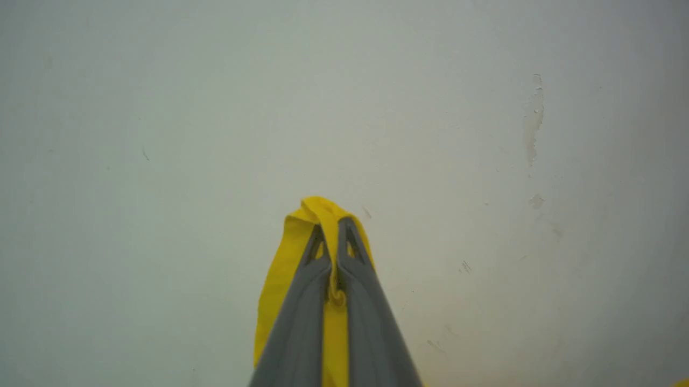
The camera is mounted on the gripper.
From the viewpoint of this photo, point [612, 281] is 0.30 metres away.
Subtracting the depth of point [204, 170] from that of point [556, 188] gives 0.05 metres.
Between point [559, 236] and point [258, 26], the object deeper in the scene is point [559, 236].
